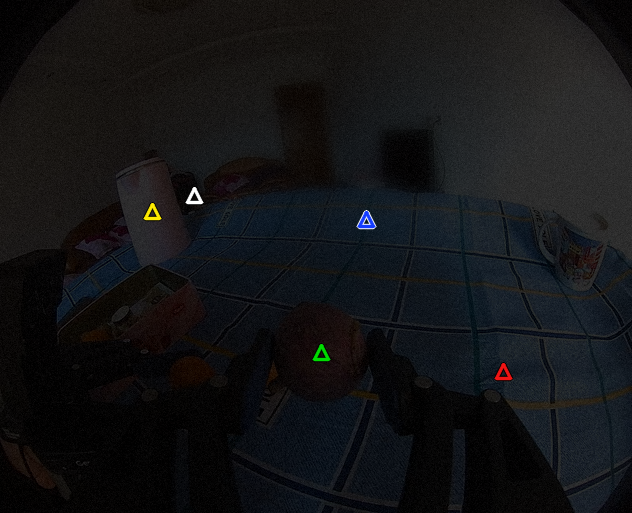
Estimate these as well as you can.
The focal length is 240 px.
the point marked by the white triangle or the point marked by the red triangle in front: The point marked by the red triangle.
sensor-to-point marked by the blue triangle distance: 38.5 centimetres.
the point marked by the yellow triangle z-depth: 39.3 centimetres.
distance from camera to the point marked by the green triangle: 9.5 centimetres.
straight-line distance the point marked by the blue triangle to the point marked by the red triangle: 30.5 centimetres.
